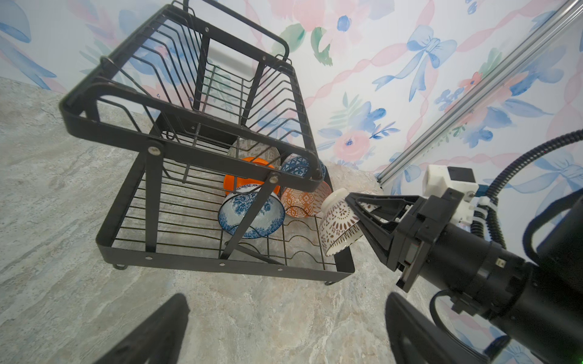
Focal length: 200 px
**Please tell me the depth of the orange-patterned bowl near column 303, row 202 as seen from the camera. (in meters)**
I'd estimate 0.509 m.

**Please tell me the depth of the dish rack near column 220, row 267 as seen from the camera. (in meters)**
I'd estimate 0.319 m.

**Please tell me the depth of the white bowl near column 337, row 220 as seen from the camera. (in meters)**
I'd estimate 0.258 m.

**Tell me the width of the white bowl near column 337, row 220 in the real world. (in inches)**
About 2.2 in across.

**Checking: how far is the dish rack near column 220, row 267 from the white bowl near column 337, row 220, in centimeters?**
Roughly 19.5 cm.

